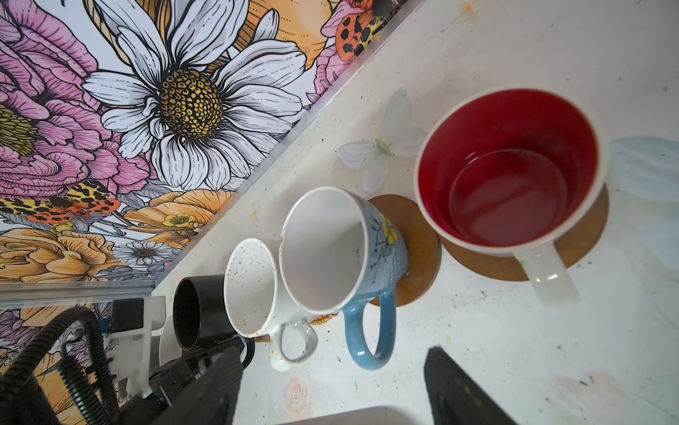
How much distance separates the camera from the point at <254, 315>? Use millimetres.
259
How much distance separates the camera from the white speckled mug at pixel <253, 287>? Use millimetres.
282
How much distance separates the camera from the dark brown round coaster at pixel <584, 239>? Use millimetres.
160
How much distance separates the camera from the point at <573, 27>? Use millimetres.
186
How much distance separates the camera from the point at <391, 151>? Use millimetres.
270
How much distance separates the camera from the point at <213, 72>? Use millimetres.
303
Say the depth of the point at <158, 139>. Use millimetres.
356
